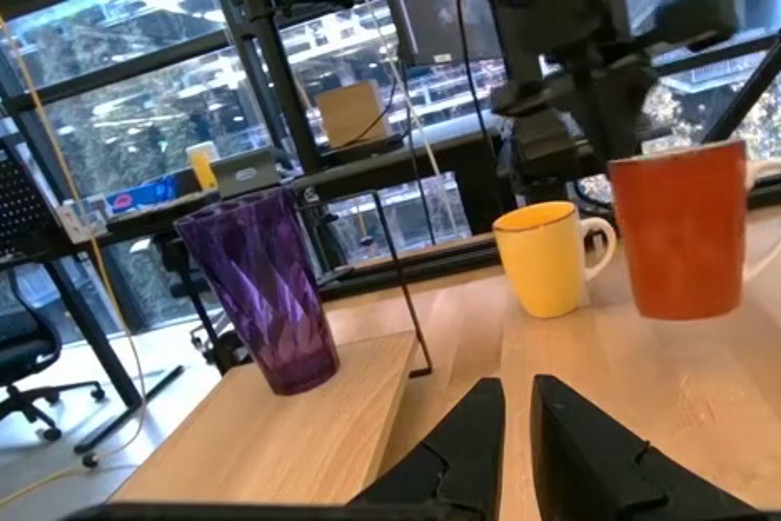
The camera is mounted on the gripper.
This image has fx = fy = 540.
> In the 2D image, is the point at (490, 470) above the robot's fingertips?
No.
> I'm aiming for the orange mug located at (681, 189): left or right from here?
right
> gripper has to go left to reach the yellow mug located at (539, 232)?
No.
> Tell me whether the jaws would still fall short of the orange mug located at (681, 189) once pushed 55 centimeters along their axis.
No.
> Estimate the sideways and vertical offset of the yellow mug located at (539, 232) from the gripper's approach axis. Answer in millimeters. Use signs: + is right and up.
(55, -54)
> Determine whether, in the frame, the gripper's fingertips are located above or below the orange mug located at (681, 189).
Below.
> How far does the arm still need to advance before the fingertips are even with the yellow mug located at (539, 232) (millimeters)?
407
